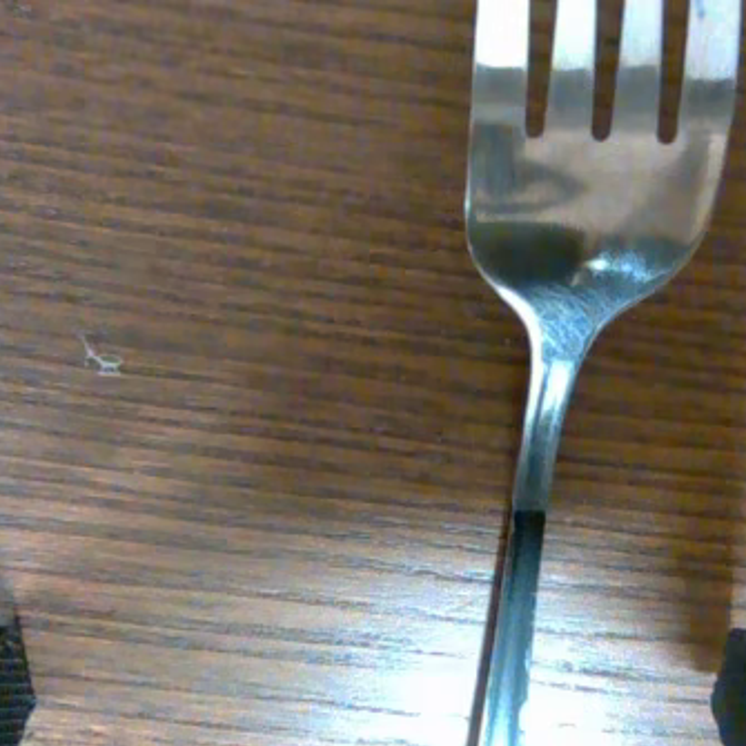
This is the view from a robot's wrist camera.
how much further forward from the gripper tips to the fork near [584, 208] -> I'd say 0.9 centimeters.
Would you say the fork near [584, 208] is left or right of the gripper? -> right
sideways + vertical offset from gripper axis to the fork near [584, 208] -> It's 2.4 centimeters to the right and 5.7 centimeters up in the gripper's frame.
